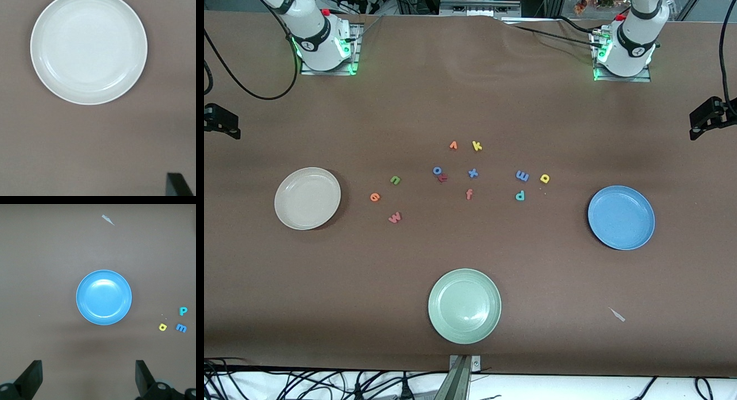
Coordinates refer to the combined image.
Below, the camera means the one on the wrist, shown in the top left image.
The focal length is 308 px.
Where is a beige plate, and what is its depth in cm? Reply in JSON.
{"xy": [89, 48], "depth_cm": 53.9}
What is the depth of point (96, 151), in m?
0.595
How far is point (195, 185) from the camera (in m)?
0.608
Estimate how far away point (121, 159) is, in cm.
59.8
